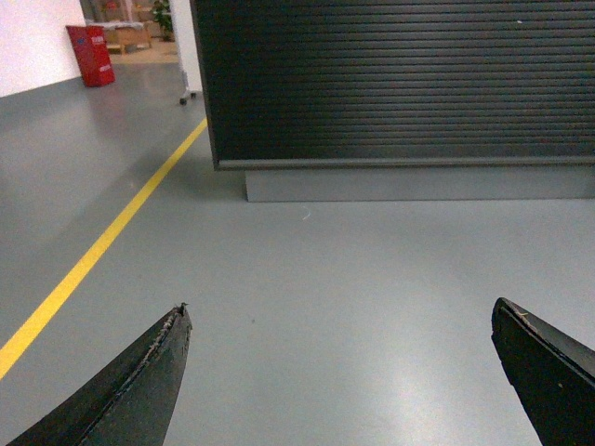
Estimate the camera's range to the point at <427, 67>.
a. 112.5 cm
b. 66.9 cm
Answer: a
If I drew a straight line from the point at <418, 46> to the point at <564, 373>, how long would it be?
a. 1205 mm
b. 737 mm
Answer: a
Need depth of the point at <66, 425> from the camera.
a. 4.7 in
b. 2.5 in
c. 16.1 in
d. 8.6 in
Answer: b
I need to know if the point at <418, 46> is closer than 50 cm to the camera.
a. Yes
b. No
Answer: b
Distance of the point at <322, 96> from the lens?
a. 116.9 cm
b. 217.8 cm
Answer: a
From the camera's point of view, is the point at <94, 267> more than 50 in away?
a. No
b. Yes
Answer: a
